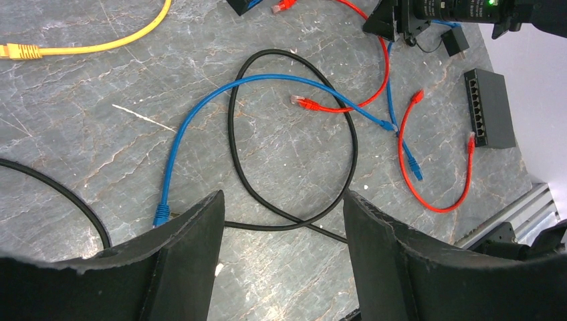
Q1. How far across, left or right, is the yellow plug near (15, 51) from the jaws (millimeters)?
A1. 249 mm to the left.

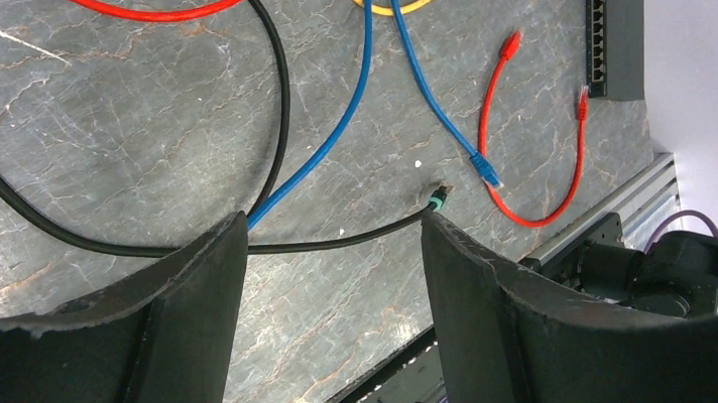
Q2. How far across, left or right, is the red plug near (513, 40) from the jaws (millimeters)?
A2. 185 mm to the right.

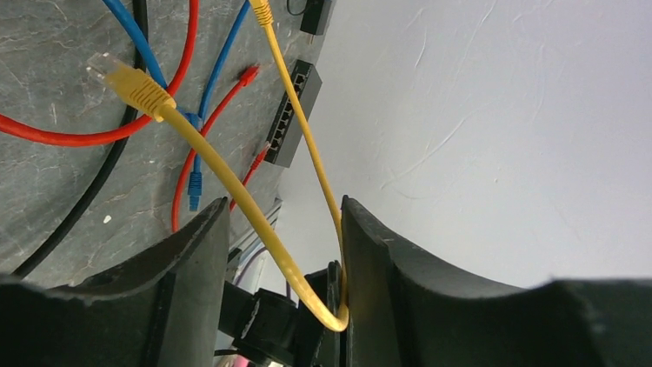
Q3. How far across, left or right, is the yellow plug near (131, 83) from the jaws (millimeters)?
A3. 65 mm to the left.

